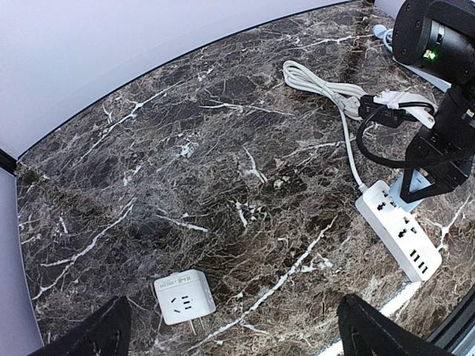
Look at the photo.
[INFO] the plug at (183, 292) lateral side vs the fingertips: Left.
[INFO] the plug at (183, 292) ahead of fingertips along the gripper's pointing direction: 5in.
[INFO] the white power strip at (395, 225) distance (gripper tips): 12in.
